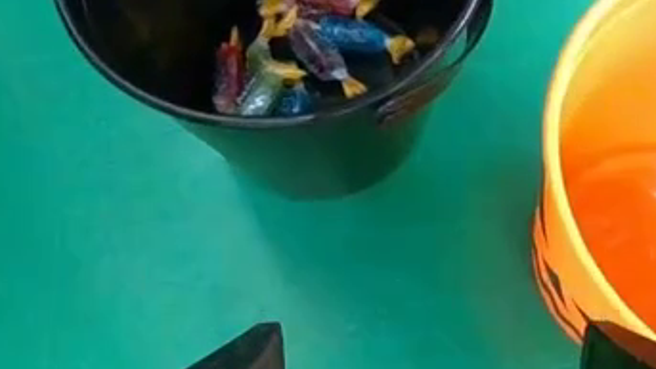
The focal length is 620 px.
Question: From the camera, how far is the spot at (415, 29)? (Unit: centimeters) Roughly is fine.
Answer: 31 centimeters

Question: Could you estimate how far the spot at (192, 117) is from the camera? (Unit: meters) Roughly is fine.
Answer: 0.19 meters

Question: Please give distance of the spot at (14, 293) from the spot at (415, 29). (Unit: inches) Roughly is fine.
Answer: 9 inches

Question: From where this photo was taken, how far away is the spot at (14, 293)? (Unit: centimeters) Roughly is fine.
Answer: 30 centimeters

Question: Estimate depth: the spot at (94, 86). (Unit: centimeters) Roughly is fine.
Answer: 34 centimeters

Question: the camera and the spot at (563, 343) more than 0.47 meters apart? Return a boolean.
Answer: False

